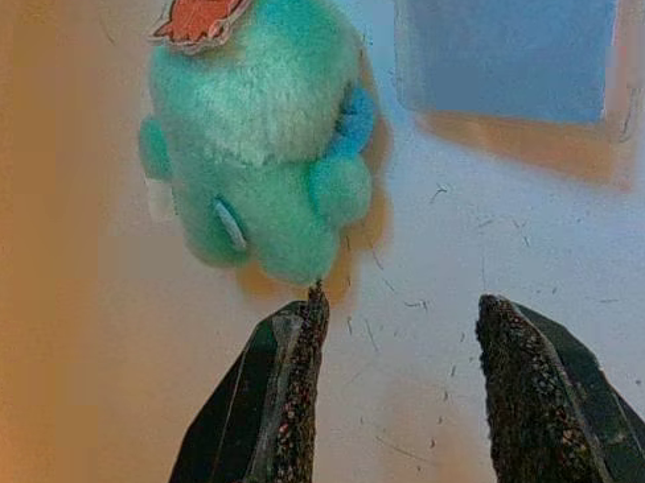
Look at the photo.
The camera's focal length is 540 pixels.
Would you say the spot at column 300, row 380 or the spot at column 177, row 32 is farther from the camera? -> spot at column 177, row 32
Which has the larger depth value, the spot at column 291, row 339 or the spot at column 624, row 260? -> spot at column 624, row 260
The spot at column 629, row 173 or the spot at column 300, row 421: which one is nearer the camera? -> spot at column 300, row 421
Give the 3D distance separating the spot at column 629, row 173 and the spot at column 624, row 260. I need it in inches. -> 0.8
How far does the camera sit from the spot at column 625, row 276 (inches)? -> 5.0
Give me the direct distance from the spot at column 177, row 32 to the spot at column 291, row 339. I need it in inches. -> 3.7
